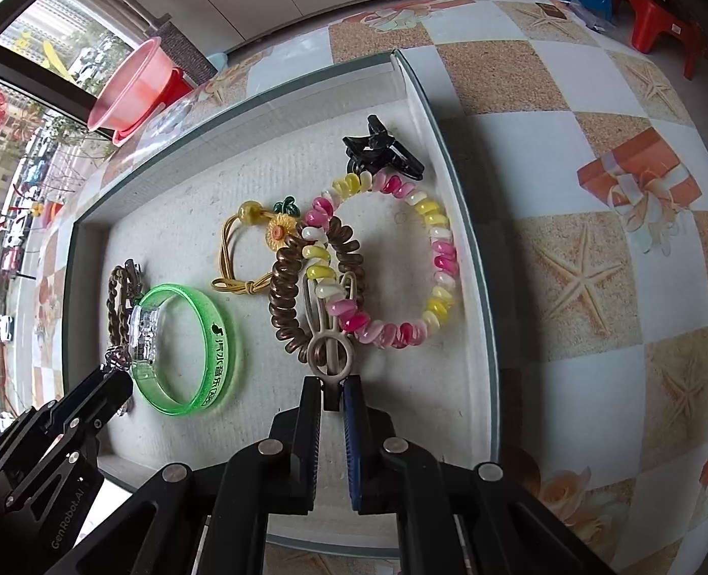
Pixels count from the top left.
Q1. From where the camera stands, is point [466, 158] or point [300, 145] closer?
A1. point [466, 158]

Q2. From where the camera stands, is point [327, 43] or point [377, 532] closer?
A2. point [377, 532]

Q3. From where the camera stands, is point [259, 217] or point [94, 112] closer?
A3. point [259, 217]

Q4. What depth does the camera see point [411, 166] at?
A4. 126 mm

Q5. How long would a straight line from point [259, 217] to point [94, 112] be?
A5. 1197 mm

